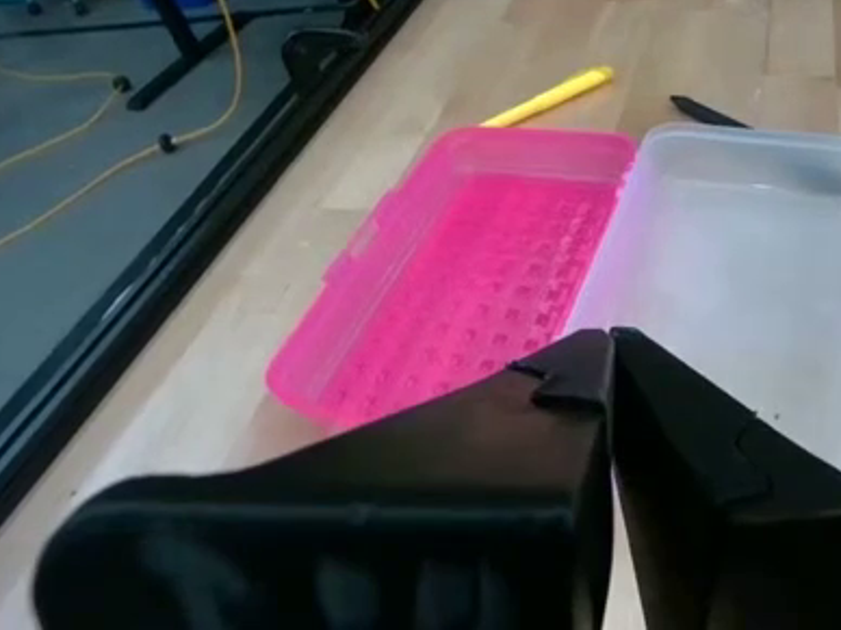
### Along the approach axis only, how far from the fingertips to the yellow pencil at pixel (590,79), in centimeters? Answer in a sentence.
To be level with the yellow pencil at pixel (590,79), the gripper must still advance 43.6 cm.

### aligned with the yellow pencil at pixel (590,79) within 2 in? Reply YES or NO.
YES

